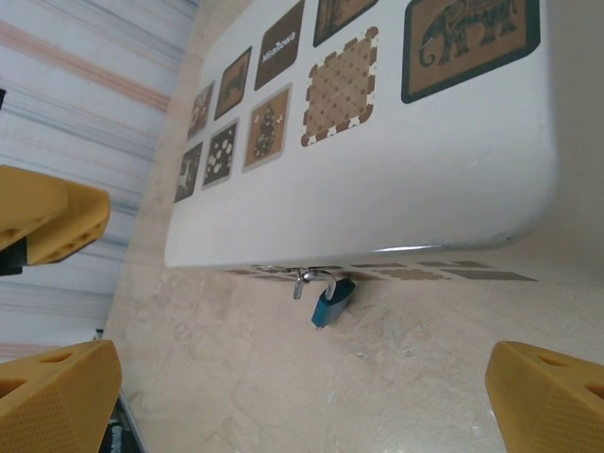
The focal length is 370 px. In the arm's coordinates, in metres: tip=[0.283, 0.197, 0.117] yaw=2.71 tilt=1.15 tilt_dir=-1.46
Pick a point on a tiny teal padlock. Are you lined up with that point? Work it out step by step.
Tiny teal padlock: at (327, 310)
Where the gripper would land if lowered straight down: (361, 362)
Offset right in the picture ≈ -0.075 m
Offset up in the picture ≈ 0.035 m
Picture right, in the arm's axes = (cos(yaw), sin(yaw)) = (cos(2.71), sin(2.71)) = (-0.908, 0.418)
Picture up, in the arm's axes = (-sin(yaw), cos(yaw)) = (-0.418, -0.908)
Move = offset right × picture right + offset up × picture up = -0.075 × (-0.908, 0.418) + 0.035 × (-0.418, -0.908) = (0.053, -0.063) m
Target = tip + move = (0.283, 0.197) + (0.053, -0.063) = (0.336, 0.134) m
Distance to move = √(0.053² + (-0.063)²) = 0.082 m
Lined up (within 0.02 m)? 0.082 ≥ 0.02, so no
